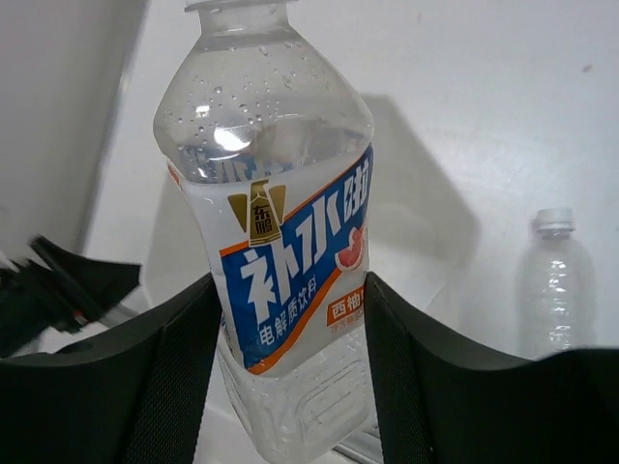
Is the spot at pixel <22, 115> at a shallower depth than the spot at pixel <414, 415>? Write 1 for yes and 0 for no.
Answer: 0
Out of the spot at pixel <515, 139> and the spot at pixel <146, 26>, which is closer in?
Answer: the spot at pixel <515, 139>
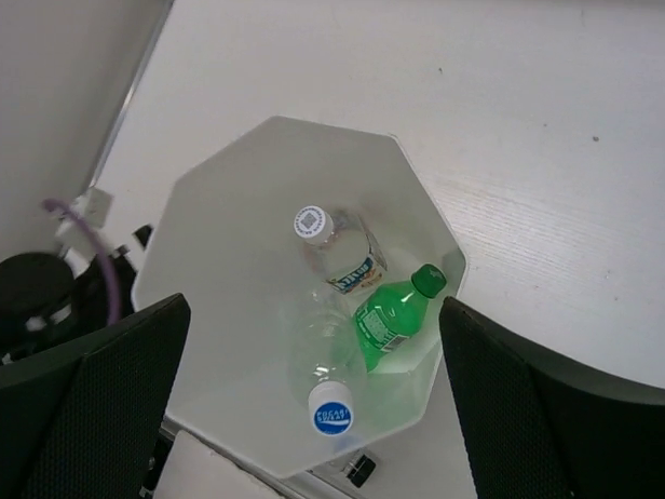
Is the spot at pixel <646, 393> at a shallower depth than the spot at pixel <382, 369>? Write 1 for yes and 0 for no.
Answer: 1
Out of the spot at pixel <405, 56> and the spot at pixel <374, 470>, which is closer in?
Answer: the spot at pixel <374, 470>
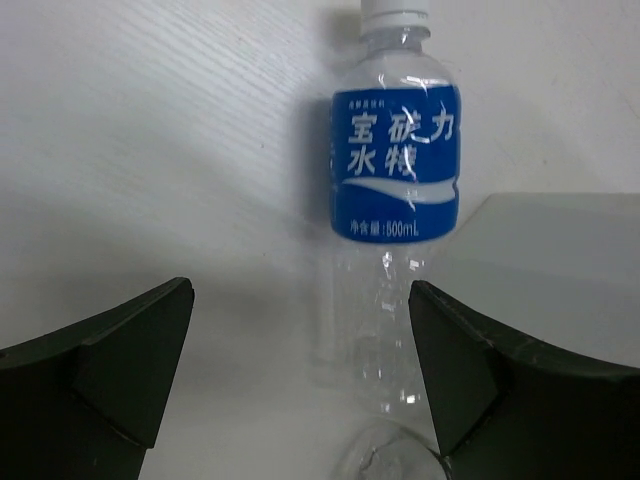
Is the spot at pixel <127, 46> at a shallower depth than the spot at pixel <524, 399>? Write 1 for yes and 0 for no.
Answer: 0
Out of the spot at pixel <448, 263> and the spot at pixel <210, 307>, which is closer in?
Answer: the spot at pixel <210, 307>
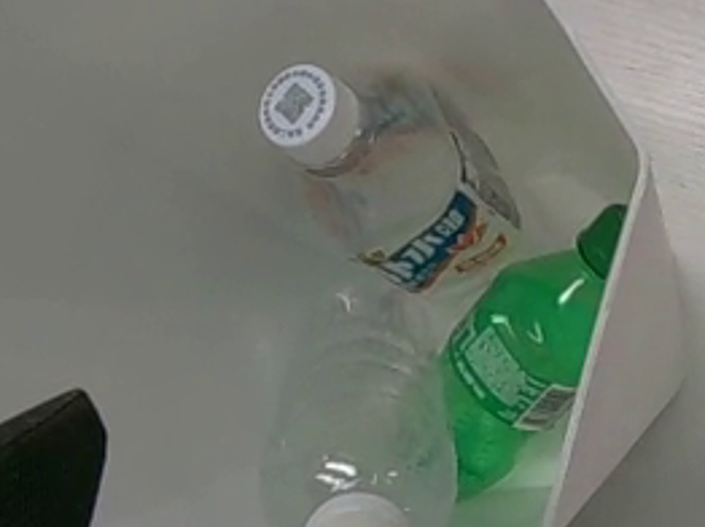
Is the spot at pixel <278, 323> at a shallower depth than the spot at pixel <178, 418>? Write 1 for yes and 0 for no.
Answer: 0
Out of the spot at pixel <509, 130> and the spot at pixel <49, 154>, which is closer in?
Answer: the spot at pixel <49, 154>
